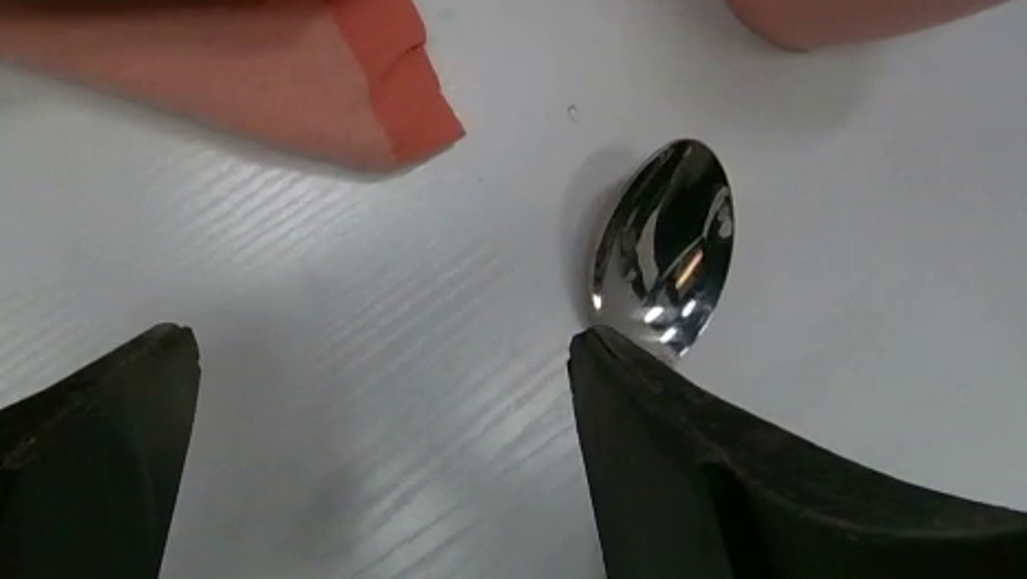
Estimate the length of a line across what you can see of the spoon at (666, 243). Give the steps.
Real span ≈ 3.4 cm
Endpoints: (612, 216), (725, 273)
Apparent span = sqrt((725 - 612)^2 + (273 - 216)^2) = 127 px
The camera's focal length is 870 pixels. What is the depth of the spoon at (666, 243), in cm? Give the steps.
Distance from the camera = focal length * real span / apparent span = 870 * 3.4 / 127 = 23.3 cm
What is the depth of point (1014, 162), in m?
0.29
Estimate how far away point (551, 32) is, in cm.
24.7
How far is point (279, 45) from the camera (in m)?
0.22
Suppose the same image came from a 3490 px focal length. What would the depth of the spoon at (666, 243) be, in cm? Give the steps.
Distance from the camera = focal length * real span / apparent span = 3490 * 3.4 / 127 = 93.4 cm
